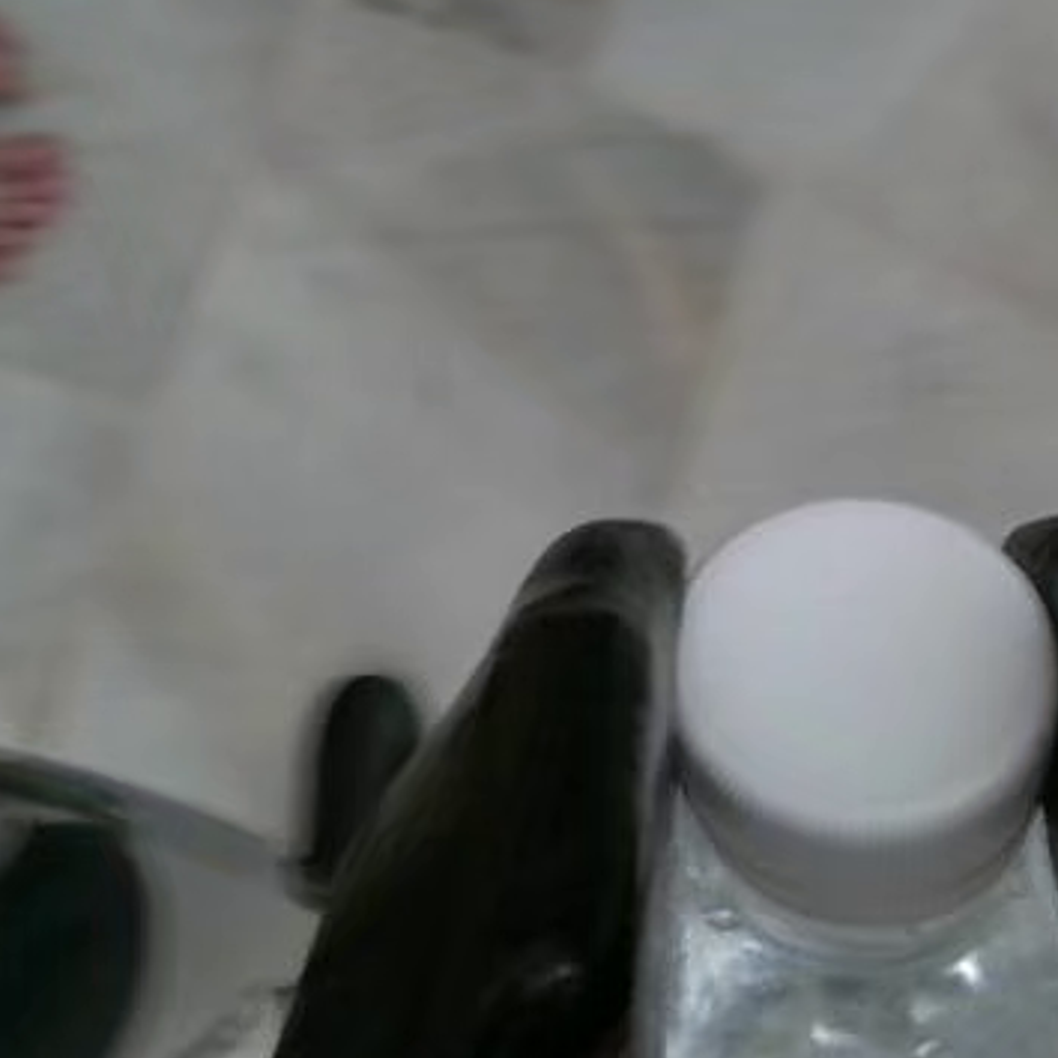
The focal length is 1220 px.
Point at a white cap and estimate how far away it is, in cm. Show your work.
Location: (868, 661)
Edges: (868, 503), (868, 922)
Apparent size = 922 - 503 = 419 px
Physical size ≈ 3.0 cm
Distance = focal length · physical size / apparent size = 1220 · 3.0 / 419 = 8.7 cm
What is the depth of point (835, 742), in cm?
8.0
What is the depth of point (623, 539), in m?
0.088
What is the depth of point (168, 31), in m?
0.808
